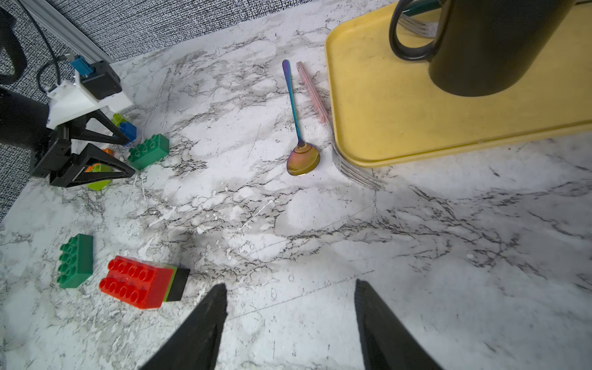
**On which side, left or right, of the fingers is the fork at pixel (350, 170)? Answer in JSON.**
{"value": "right"}

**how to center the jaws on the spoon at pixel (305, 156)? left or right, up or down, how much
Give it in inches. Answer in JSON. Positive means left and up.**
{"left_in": -0.7, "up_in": 0.2}

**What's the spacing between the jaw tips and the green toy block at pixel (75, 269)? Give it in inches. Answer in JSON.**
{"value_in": 14.2}

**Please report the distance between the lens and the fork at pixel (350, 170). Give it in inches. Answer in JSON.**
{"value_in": 8.2}

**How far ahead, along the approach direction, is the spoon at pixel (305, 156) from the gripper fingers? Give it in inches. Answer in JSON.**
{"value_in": 6.3}

